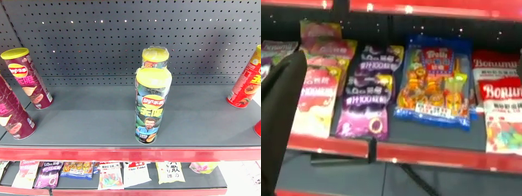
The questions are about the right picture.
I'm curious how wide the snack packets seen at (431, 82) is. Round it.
around 16 cm
